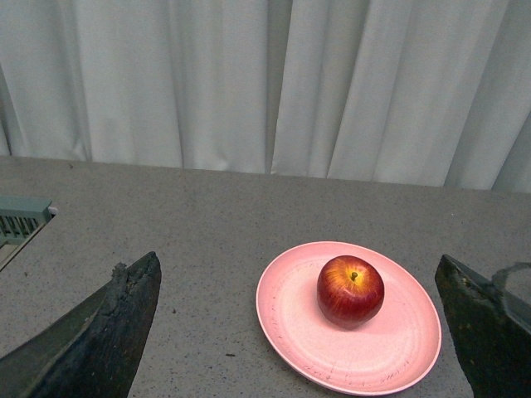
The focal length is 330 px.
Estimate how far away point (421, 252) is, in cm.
55.1
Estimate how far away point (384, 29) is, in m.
0.57
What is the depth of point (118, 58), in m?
0.62
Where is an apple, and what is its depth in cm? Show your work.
Position in the image: (351, 292)
Edges: (350, 255), (350, 329)
Size in the image = 329 − 255 = 74 px
True size ≈ 8.7 cm
Depth = focal length × true size / size in the image = 330 × 8.7 / 74 = 38.8 cm
